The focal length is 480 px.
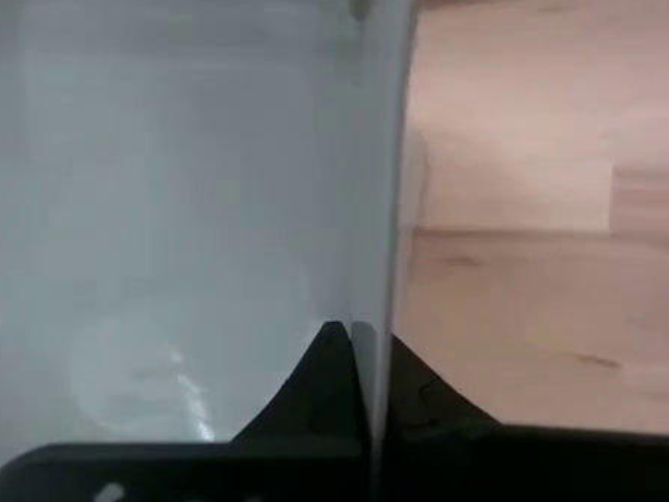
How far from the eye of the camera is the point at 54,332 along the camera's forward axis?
0.640 feet

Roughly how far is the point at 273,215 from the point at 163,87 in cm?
6.5

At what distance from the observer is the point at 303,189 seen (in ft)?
0.620

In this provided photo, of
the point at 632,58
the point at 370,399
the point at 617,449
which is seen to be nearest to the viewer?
the point at 617,449

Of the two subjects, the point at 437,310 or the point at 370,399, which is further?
the point at 437,310

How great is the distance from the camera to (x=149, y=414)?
0.644 ft

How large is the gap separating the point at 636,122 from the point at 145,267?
0.192 m

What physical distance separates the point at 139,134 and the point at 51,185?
43 mm

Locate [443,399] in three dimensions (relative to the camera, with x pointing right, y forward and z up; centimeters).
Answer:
(1.5, 7.0, -2.1)

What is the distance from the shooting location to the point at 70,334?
7.70 inches

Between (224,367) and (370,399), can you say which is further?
(224,367)

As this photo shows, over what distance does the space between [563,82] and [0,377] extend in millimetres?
257

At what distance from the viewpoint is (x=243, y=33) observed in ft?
0.588

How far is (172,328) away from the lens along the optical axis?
19.6 centimetres

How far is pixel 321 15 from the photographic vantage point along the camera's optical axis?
0.178m

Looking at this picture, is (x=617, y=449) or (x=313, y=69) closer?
(x=617, y=449)

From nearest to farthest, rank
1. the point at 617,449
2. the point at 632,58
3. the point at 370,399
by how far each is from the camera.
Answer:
the point at 617,449 → the point at 370,399 → the point at 632,58

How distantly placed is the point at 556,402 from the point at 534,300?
0.130 feet

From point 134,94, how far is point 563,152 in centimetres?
16.5

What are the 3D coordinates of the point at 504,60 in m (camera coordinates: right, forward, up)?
(0.065, 0.195, 0.074)

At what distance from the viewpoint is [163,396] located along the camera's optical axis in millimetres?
197

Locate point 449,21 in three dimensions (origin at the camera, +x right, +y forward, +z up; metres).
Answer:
(0.046, 0.201, 0.093)

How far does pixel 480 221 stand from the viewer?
19.8 centimetres
